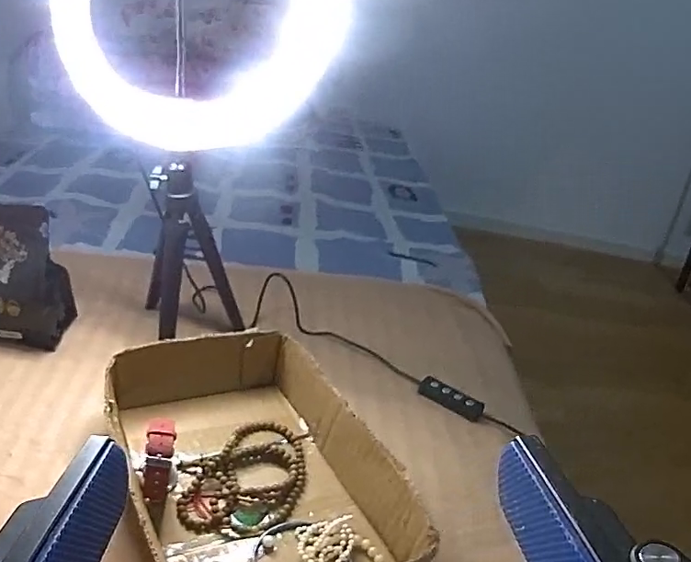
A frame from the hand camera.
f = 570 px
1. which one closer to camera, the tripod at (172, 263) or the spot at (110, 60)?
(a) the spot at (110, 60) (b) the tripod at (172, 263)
(a) the spot at (110, 60)
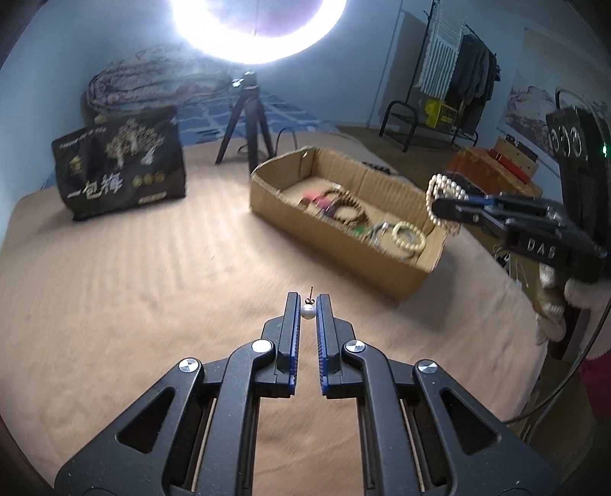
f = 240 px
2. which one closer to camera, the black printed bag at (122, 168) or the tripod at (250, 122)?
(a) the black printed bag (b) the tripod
(a) the black printed bag
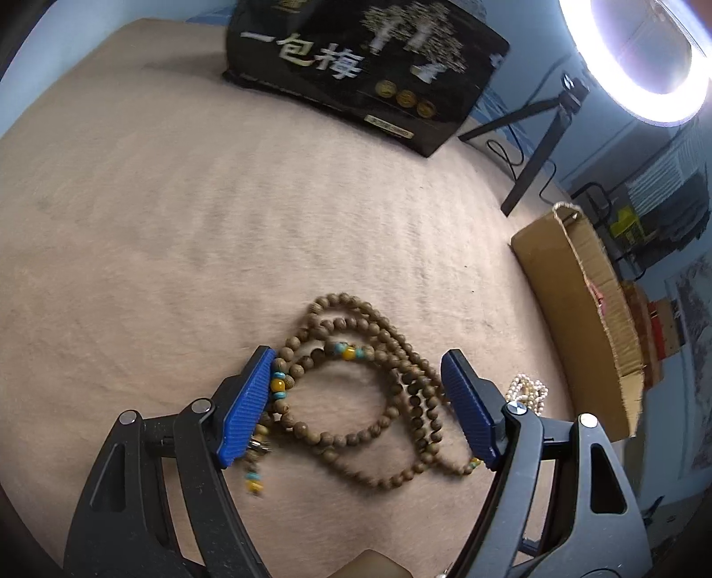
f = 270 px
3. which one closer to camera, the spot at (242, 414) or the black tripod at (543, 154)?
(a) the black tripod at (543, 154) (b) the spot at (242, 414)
(b) the spot at (242, 414)
